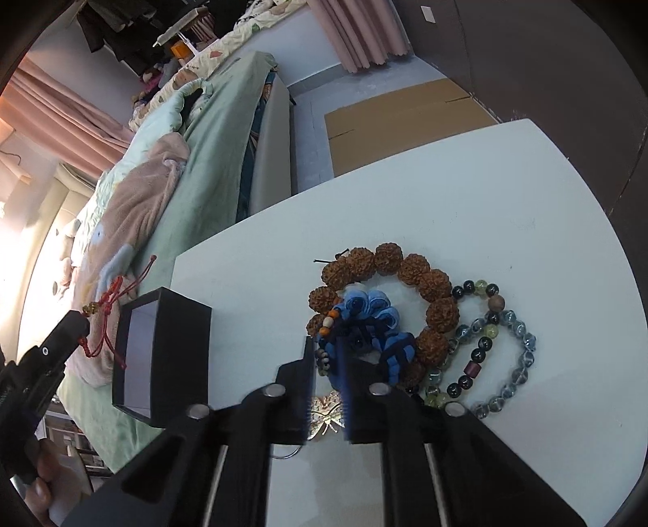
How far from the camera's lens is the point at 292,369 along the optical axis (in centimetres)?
9.4

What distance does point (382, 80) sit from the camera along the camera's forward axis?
3.330ft

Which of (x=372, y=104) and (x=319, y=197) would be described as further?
(x=372, y=104)

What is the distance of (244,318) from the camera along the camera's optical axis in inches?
7.97

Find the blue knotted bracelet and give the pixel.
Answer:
(373,328)

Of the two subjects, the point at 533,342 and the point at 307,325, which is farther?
the point at 307,325

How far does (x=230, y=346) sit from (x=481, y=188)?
0.237 meters

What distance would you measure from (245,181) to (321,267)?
483 mm

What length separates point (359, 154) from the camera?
2.799ft

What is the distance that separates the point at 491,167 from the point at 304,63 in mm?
1587

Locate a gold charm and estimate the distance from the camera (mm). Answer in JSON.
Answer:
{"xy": [328, 410], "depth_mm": 142}

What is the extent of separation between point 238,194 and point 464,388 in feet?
1.701

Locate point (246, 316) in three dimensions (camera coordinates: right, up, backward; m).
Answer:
(-0.066, -0.033, -0.202)

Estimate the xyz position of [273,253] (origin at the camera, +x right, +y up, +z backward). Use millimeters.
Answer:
(-44, 20, -213)

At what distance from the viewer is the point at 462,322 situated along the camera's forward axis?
0.128 meters

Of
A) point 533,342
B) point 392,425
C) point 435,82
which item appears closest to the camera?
point 392,425

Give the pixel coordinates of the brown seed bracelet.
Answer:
(405, 268)

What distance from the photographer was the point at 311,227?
0.205 m

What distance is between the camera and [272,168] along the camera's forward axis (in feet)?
2.246

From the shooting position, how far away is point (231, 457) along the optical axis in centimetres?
4.9
